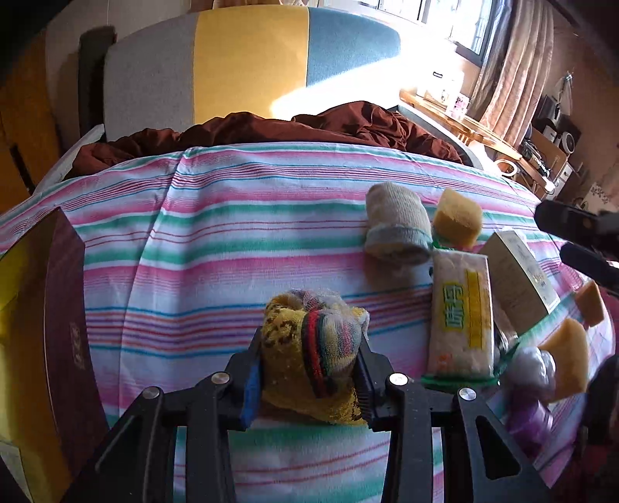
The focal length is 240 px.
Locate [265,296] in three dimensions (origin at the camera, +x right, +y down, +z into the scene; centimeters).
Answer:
(-2.9, 1.7, 15.9)

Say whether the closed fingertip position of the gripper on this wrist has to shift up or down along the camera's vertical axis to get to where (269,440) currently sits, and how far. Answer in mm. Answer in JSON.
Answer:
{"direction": "down", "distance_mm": 57}

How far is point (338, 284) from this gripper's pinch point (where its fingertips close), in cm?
5.4

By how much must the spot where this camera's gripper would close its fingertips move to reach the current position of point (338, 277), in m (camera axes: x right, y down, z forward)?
(0.023, -0.030, 0.046)

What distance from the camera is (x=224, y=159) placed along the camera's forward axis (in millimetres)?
258

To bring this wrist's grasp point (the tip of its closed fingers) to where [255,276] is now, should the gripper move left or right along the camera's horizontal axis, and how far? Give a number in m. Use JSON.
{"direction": "left", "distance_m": 0.037}

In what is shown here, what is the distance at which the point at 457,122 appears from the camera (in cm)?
65.2

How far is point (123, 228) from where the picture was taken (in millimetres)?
179

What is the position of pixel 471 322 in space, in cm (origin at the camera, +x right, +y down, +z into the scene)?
(11.1, 3.5, 13.1)

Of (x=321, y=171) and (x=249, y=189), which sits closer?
(x=249, y=189)

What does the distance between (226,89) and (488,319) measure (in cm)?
87.1

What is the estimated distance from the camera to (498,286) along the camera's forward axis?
0.177 m

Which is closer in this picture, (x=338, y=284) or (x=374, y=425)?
(x=374, y=425)

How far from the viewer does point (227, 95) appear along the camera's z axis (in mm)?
597

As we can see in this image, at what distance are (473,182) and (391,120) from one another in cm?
26.9

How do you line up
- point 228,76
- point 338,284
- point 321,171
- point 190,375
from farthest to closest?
point 228,76 → point 321,171 → point 338,284 → point 190,375

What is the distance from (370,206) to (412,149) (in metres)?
0.477

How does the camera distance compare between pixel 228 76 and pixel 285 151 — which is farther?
pixel 228 76

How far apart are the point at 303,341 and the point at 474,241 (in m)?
0.228

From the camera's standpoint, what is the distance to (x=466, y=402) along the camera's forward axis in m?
0.057

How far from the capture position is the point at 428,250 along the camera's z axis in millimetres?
169

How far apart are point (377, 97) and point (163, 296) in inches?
37.72

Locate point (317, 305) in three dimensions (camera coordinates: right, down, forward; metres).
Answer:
(0.004, 0.015, 0.102)

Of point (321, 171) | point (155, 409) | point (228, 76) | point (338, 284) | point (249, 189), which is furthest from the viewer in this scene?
point (228, 76)

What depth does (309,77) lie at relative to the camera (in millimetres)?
612

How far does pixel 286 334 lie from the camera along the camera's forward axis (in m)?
0.091

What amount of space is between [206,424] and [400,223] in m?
0.172
